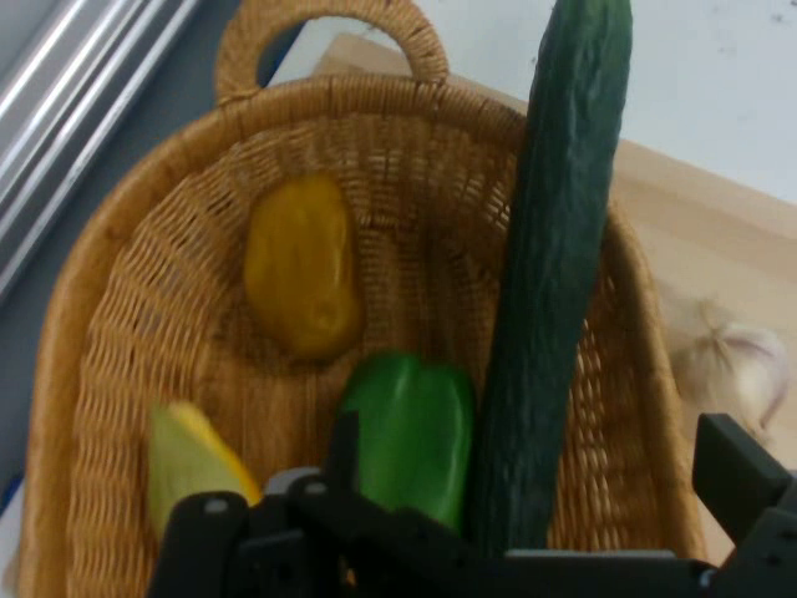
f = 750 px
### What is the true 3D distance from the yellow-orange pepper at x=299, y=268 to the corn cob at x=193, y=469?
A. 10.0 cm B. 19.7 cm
A. 10.0 cm

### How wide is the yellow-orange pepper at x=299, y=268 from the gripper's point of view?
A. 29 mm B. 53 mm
B. 53 mm

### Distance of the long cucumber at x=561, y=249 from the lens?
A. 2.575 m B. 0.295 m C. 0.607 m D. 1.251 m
B. 0.295 m

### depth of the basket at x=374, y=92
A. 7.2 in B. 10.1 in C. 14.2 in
C. 14.2 in

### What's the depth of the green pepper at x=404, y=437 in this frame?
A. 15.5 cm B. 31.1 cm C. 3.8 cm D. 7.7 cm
B. 31.1 cm

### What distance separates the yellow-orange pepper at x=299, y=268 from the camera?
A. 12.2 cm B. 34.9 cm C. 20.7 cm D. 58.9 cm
B. 34.9 cm

